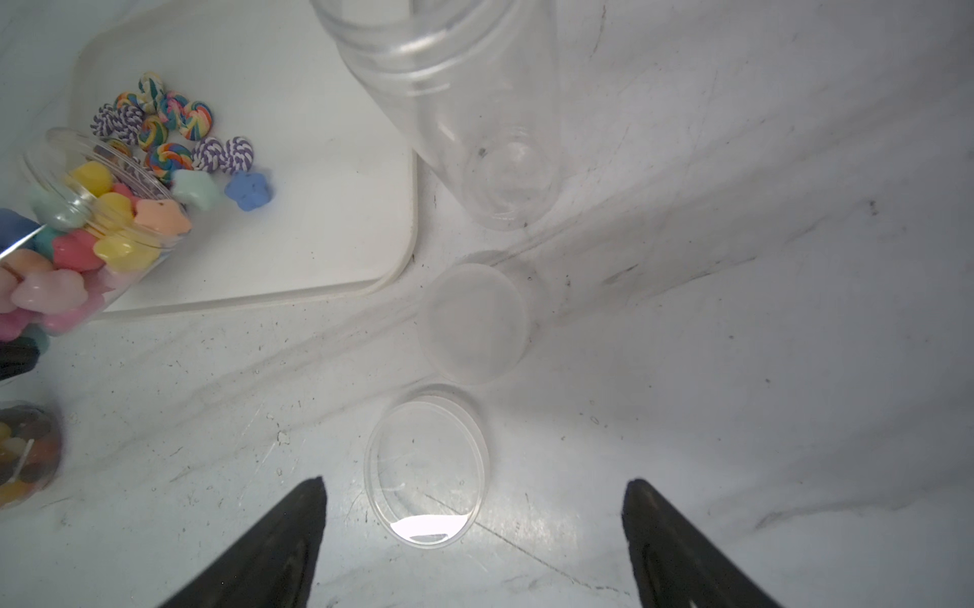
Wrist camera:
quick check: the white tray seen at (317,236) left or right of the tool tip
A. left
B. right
A. left
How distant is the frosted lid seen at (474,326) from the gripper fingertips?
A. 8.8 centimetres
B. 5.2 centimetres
A. 8.8 centimetres
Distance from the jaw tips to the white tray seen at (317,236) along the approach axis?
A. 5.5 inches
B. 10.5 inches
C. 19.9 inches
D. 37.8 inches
A. 5.5 inches
